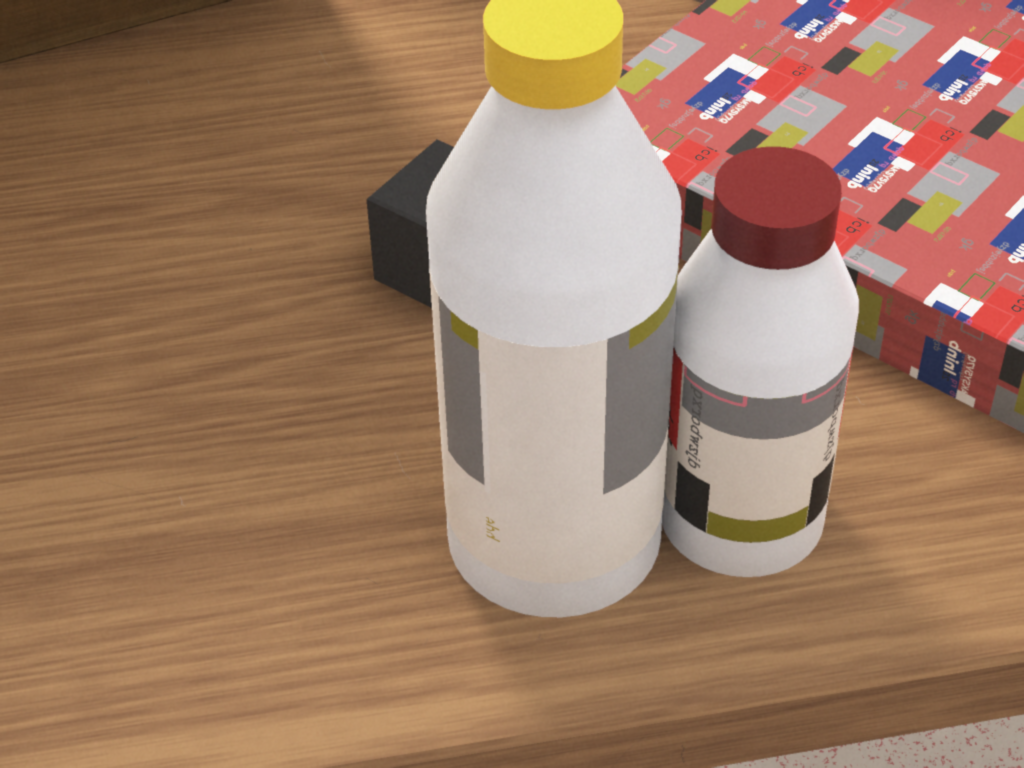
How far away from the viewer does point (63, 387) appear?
56.4 cm

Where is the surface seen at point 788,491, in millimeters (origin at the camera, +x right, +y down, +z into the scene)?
(72, 28, 486)

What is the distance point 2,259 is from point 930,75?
0.311 meters

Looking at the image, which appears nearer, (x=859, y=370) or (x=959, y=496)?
(x=959, y=496)

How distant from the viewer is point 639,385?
1.468ft

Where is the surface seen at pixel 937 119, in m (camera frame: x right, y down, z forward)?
(0.137, -0.085, 0.597)

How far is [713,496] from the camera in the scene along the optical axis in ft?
1.606

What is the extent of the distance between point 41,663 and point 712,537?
0.182m

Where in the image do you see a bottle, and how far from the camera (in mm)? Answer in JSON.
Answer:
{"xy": [553, 318], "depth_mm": 420}

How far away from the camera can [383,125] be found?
0.651m

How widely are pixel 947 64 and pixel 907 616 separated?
0.209 m

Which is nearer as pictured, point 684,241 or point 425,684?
point 425,684

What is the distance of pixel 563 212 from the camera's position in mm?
408

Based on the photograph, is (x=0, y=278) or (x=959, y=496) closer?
(x=959, y=496)

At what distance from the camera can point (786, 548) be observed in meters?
0.504

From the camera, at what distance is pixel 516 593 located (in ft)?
1.630

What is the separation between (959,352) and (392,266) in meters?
0.175

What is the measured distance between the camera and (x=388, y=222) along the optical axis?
57.0 cm
